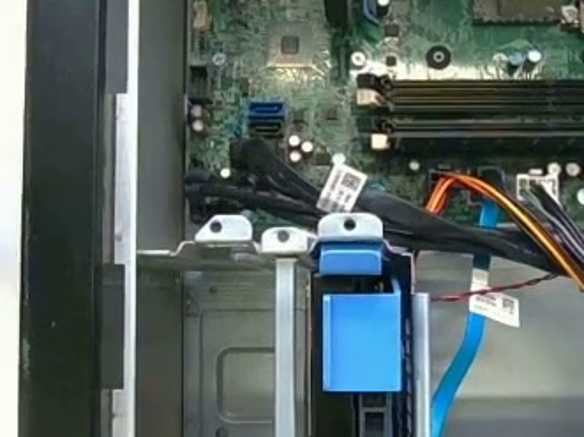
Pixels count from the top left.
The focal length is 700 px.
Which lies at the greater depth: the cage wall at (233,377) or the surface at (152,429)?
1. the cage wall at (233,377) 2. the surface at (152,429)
1. the cage wall at (233,377)
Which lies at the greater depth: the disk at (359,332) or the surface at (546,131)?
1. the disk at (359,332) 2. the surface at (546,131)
2. the surface at (546,131)
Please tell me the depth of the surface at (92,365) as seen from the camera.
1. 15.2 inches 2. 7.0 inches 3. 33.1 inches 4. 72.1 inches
2. 7.0 inches
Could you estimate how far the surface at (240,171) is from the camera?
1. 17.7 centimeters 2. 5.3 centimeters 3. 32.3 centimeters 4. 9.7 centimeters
3. 32.3 centimeters
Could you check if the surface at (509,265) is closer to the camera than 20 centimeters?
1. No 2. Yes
1. No
